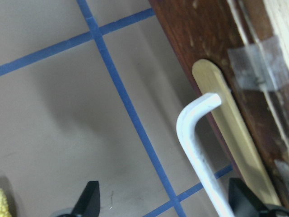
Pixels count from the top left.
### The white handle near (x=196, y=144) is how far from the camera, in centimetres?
About 13.0 centimetres.

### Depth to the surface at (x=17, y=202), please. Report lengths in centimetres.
About 23.9 centimetres.

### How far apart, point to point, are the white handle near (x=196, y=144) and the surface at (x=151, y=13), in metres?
About 0.194 metres.

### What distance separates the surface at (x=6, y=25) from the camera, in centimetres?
I'd estimate 22.4 centimetres.

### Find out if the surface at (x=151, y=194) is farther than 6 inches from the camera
yes

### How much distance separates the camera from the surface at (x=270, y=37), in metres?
Roughly 0.094 metres from the viewpoint.

